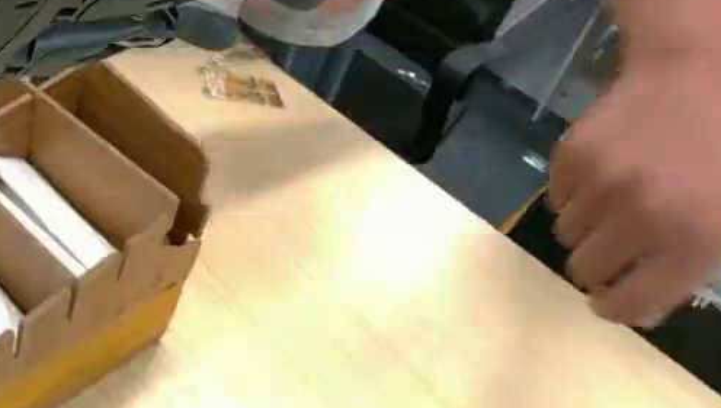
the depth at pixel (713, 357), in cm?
Close to 53.2 cm.
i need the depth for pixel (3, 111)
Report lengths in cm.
Approximately 28.1 cm.
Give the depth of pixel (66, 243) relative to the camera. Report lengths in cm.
Roughly 27.2 cm from the viewpoint.
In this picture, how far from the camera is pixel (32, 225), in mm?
Maybe 253 mm.
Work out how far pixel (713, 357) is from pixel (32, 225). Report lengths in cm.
~52.2 cm
